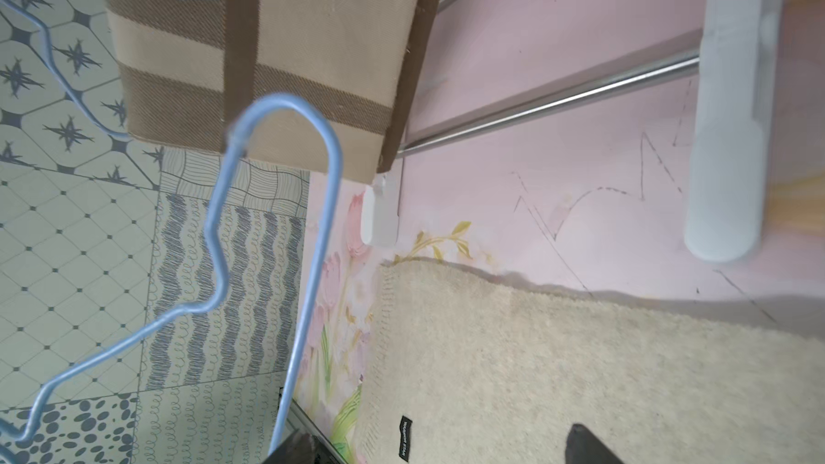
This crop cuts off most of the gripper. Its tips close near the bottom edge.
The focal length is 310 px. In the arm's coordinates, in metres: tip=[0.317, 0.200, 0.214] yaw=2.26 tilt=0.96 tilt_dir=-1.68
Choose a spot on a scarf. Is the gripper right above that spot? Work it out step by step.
Scarf: at (571, 381)
Going straight down, the gripper lands at: (616, 376)
Error right in the image ~ -0.033 m
Error up in the image ~ -0.007 m
Image right, in the arm's axes = (cos(yaw), sin(yaw)) = (cos(2.26), sin(2.26)) = (-0.636, 0.772)
Image up, in the arm's axes = (-sin(yaw), cos(yaw)) = (-0.772, -0.636)
Move = error right * image right + error up * image up = -0.033 * (-0.636, 0.772) + (-0.007) * (-0.772, -0.636) = (0.026, -0.021) m
Goal = tip + move = (0.317, 0.200) + (0.026, -0.021) = (0.343, 0.179) m
Length of the move = sqrt(0.026**2 + (-0.021)**2) = 0.033 m
Lined up (within 0.02 m)? 0.033 >= 0.02, so no
